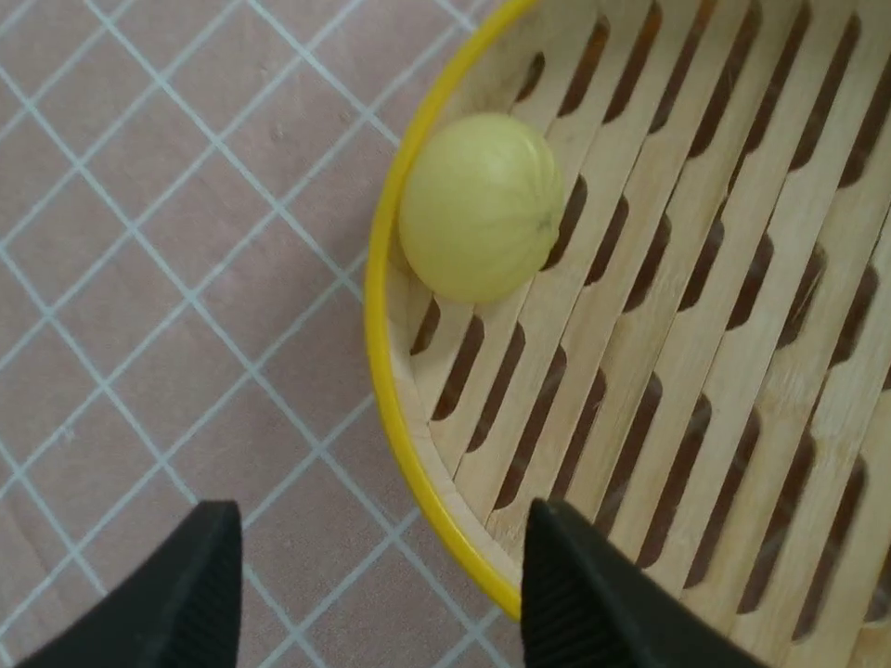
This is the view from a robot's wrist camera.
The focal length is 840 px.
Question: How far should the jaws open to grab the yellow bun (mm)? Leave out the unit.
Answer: 48

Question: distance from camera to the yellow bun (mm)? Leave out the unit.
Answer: 229

